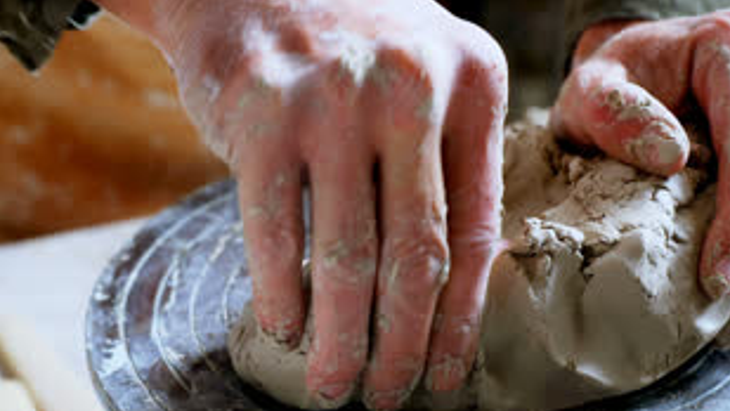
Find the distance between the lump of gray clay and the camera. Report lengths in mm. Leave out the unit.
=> 415
